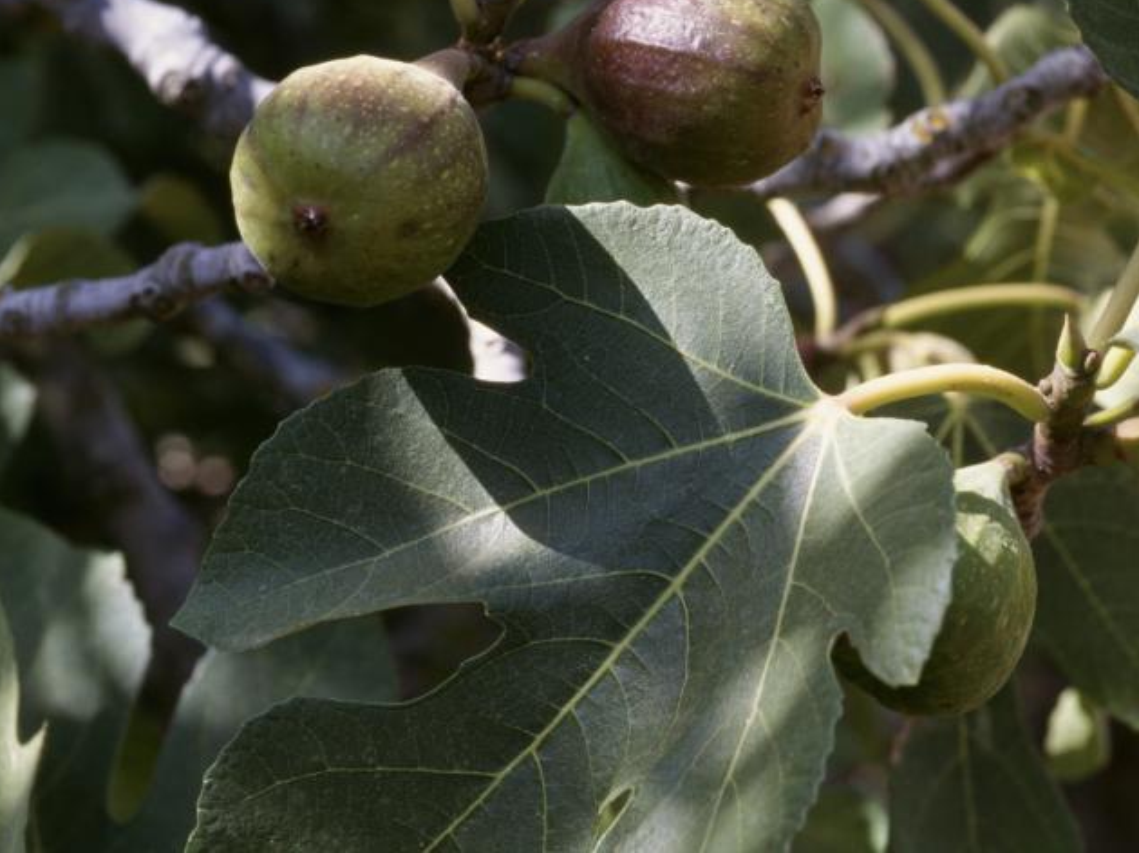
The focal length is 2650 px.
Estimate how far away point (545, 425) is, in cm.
45.6
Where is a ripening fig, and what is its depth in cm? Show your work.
Pixel: (693, 69)
Opposite edges: (519, 44), (823, 91)
Size in the image = √((823 − 519)² + (91 − 44)²) = 308 px
True size ≈ 5.3 cm
Depth = focal length × true size ÷ size in the image = 2650 × 5.3 ÷ 308 = 45.6 cm
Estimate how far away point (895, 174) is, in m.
0.56
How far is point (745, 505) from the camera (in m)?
0.45
